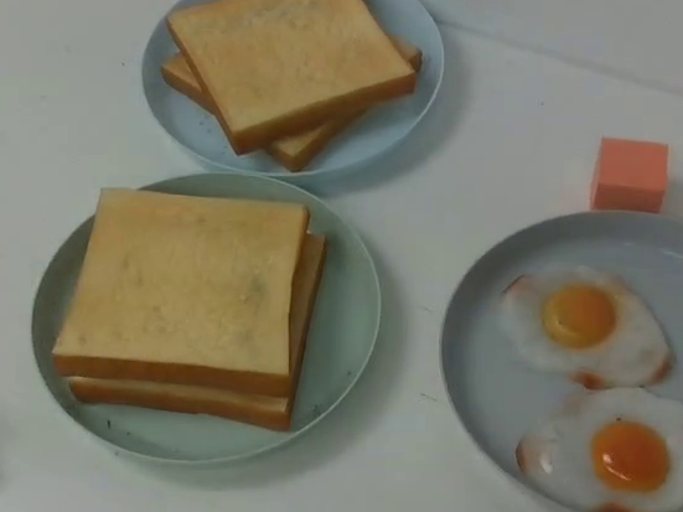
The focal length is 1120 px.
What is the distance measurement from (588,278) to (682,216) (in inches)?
3.06

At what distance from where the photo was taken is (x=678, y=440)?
1.806ft

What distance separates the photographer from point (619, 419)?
559 mm

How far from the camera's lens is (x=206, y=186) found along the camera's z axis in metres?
0.649

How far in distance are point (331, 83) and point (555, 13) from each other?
149 mm

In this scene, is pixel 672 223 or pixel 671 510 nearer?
pixel 671 510

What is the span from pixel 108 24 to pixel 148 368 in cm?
30.9

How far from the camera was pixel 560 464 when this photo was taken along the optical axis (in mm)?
546

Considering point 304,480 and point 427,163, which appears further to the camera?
point 427,163

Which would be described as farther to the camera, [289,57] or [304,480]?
[289,57]

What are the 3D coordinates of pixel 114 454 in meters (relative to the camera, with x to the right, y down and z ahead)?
(-0.116, 0.101, 0.564)

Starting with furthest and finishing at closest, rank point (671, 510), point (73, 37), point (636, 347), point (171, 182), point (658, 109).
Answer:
point (73, 37) → point (658, 109) → point (171, 182) → point (636, 347) → point (671, 510)

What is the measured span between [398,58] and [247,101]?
0.309 feet

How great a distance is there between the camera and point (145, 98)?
693mm

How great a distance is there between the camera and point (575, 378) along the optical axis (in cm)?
57.6

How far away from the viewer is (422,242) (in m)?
0.642

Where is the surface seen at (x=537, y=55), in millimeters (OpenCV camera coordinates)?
(123, -126, 731)

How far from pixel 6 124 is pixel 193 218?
18.2cm

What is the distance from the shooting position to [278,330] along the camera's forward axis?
0.555 meters

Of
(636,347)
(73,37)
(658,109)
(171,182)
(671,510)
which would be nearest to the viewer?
(671,510)

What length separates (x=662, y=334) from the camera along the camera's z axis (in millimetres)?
591

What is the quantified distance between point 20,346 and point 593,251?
31.8 centimetres

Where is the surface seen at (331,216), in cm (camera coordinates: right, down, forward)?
(-0.6, -2.2, 63.0)
